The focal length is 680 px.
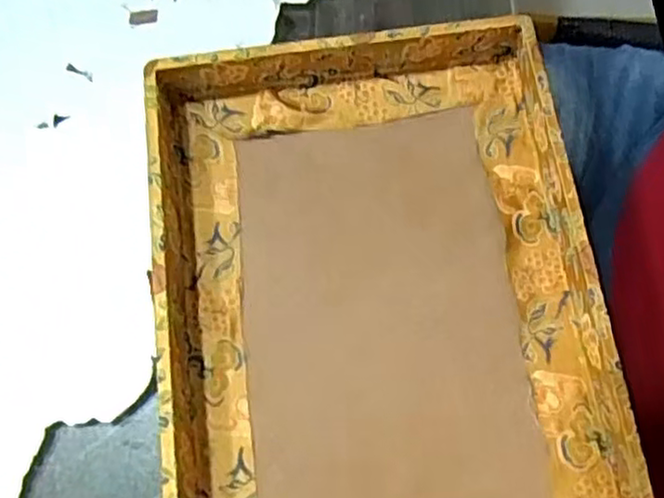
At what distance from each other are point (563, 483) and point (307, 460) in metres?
0.102

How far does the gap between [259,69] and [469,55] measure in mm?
98

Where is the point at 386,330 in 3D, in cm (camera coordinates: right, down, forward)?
(2.4, 3.4, 29.2)

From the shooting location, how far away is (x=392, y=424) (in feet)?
0.927

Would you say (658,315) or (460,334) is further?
(658,315)

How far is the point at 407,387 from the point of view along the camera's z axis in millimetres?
286

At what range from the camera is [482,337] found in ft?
0.949

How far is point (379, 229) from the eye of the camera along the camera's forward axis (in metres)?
0.301

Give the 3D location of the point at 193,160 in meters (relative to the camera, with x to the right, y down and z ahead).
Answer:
(-0.062, -0.041, 0.318)

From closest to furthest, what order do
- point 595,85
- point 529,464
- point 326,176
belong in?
1. point 529,464
2. point 326,176
3. point 595,85

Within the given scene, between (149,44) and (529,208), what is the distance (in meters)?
0.201

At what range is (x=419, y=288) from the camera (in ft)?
0.968

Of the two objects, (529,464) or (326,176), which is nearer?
(529,464)

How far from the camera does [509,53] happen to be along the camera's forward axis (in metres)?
0.313

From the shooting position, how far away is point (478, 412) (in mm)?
282

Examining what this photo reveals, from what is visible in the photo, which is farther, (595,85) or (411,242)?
(595,85)

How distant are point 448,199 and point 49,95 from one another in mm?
194

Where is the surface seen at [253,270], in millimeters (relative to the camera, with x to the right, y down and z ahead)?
(-33, 9, 302)

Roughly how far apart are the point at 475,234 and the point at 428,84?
77mm

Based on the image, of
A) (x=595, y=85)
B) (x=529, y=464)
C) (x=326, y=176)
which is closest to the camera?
(x=529, y=464)

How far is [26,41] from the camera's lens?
1.131ft

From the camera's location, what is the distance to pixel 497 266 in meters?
0.294
